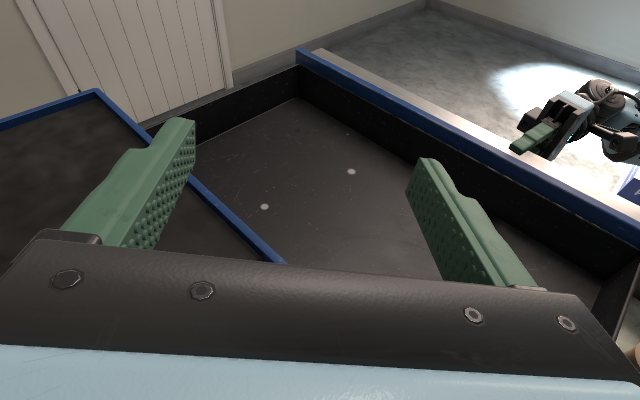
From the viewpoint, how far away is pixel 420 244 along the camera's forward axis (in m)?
0.488

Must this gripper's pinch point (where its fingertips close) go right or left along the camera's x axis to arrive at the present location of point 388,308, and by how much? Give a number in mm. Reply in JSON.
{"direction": "right", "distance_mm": 17}

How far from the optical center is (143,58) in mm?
1774

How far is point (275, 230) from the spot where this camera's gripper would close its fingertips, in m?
0.348

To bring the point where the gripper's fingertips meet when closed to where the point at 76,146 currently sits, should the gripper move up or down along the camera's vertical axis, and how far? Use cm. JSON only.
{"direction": "up", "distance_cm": 4.4}

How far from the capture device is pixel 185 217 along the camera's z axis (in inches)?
13.47

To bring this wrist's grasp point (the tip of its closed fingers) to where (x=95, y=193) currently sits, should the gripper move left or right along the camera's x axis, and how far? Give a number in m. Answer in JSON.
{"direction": "left", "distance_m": 0.054}

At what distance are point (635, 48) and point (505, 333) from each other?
11.747 feet

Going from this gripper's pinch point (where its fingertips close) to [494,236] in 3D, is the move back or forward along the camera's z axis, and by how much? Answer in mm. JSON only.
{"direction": "back", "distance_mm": 39}

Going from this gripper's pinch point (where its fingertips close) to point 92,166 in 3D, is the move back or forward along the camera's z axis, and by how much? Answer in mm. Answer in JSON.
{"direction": "forward", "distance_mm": 230}

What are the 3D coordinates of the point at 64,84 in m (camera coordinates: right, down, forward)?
(-1.166, -0.527, 1.569)

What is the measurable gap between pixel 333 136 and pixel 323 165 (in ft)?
0.272

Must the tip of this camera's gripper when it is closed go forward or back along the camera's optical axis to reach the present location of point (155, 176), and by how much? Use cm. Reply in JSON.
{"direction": "back", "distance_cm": 4.9}

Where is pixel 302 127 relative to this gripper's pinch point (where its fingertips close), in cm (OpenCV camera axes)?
(-2.8, -12.0, 50.1)

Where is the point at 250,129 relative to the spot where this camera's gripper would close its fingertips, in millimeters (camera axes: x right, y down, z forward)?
(-124, -113, 488)

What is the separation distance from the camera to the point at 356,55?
2.680 meters

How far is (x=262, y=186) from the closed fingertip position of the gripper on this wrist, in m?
0.402

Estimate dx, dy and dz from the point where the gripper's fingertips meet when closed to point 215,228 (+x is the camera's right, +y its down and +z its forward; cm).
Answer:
(-9.7, 4.6, 18.4)

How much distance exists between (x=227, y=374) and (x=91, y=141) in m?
0.454

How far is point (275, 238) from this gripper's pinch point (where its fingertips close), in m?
0.341
